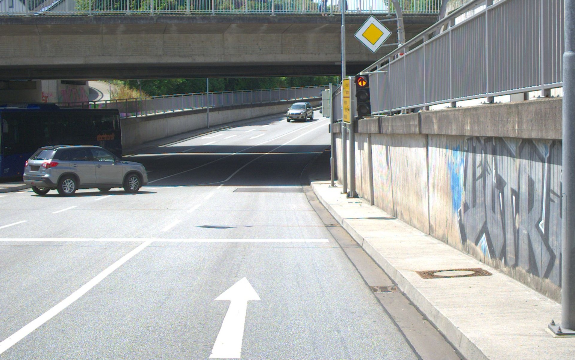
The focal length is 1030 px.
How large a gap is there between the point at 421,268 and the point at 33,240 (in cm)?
782

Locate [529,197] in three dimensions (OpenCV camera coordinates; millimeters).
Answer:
(2410, 209, 10165)

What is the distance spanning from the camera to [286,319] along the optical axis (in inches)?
373

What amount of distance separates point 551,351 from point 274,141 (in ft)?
219

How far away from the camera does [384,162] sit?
956 inches

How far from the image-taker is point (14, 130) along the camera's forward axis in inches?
1408

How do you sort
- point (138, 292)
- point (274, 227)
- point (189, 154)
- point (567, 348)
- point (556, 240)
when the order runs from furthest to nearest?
point (189, 154) > point (274, 227) > point (138, 292) > point (556, 240) > point (567, 348)

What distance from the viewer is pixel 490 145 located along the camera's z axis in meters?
12.1

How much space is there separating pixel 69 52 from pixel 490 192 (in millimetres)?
32445

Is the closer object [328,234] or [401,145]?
[328,234]

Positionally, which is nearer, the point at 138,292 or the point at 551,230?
the point at 551,230

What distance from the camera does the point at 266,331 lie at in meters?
8.78

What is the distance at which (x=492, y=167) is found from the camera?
12.0 meters

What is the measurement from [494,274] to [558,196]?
2.41 metres

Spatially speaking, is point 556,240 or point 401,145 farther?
point 401,145

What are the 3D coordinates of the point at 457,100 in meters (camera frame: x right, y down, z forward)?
(2.46, -1.09, 14.73)

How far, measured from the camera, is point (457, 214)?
1442cm

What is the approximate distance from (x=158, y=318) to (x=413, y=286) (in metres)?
2.88

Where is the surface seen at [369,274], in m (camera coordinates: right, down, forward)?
(1.05, 1.22, 12.80)

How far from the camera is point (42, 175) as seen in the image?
1260 inches

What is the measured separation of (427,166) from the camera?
675 inches

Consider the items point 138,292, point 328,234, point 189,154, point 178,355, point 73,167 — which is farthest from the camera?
point 189,154

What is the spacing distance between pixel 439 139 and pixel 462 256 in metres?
2.87
